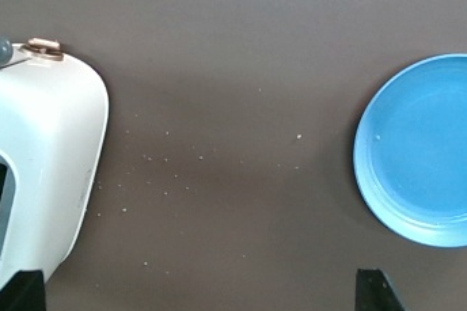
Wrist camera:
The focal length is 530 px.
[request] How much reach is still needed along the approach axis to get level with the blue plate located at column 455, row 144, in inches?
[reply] 14.7in
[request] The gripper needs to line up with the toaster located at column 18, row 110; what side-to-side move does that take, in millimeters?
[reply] 144mm left
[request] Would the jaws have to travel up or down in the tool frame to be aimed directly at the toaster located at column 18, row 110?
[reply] Up
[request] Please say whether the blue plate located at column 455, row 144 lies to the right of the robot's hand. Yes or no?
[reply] Yes
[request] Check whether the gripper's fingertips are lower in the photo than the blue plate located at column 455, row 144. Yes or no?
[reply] Yes
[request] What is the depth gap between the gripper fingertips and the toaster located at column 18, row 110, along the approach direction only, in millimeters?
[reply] 210mm
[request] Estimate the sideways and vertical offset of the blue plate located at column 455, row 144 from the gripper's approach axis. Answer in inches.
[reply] 9.3in right, 1.4in down
